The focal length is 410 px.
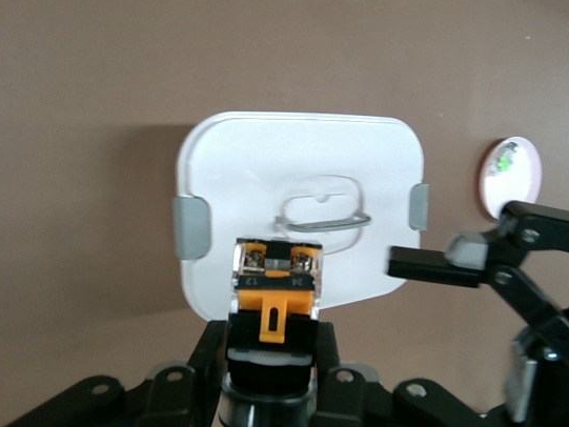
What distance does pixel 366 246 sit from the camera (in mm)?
524

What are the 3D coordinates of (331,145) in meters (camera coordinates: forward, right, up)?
(0.480, 0.056, 0.080)

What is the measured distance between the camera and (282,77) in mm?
600

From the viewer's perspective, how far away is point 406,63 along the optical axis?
695mm

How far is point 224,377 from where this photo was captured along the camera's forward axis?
0.144 metres

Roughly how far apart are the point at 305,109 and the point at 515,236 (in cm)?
44.4

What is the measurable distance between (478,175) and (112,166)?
0.681 m

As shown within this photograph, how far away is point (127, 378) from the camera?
1.864ft

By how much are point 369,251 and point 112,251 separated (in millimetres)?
334

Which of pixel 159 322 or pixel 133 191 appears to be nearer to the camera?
pixel 133 191

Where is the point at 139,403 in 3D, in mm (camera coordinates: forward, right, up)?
(115, -41, -53)

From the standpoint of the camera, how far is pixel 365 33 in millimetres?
651

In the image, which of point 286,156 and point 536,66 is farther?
point 536,66

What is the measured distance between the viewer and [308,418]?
13.8 cm

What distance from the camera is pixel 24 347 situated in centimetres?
50.8

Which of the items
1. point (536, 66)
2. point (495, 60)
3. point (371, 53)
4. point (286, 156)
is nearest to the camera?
point (286, 156)

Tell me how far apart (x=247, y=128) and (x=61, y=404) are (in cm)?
35.3

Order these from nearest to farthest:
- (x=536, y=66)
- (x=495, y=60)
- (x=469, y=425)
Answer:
1. (x=469, y=425)
2. (x=495, y=60)
3. (x=536, y=66)

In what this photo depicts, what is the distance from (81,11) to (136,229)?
273 mm

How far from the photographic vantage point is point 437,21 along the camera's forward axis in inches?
28.02

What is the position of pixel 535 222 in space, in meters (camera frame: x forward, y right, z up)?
(0.223, 0.141, -0.005)

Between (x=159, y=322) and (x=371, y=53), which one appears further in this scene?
(x=371, y=53)

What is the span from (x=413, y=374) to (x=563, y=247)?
0.673 m
